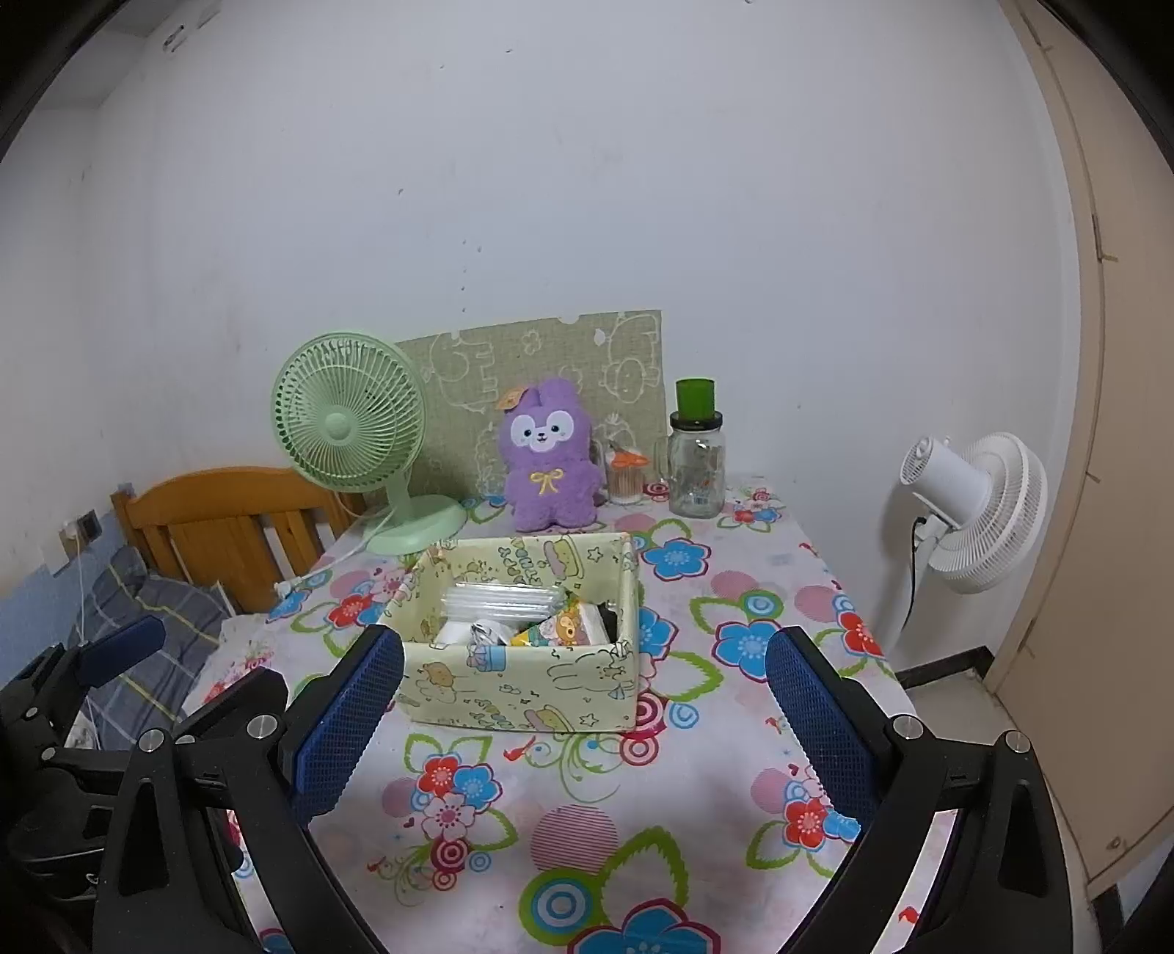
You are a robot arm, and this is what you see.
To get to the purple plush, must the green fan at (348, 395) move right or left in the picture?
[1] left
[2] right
2
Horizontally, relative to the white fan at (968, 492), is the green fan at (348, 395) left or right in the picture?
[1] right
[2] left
2
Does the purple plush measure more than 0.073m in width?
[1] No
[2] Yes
2
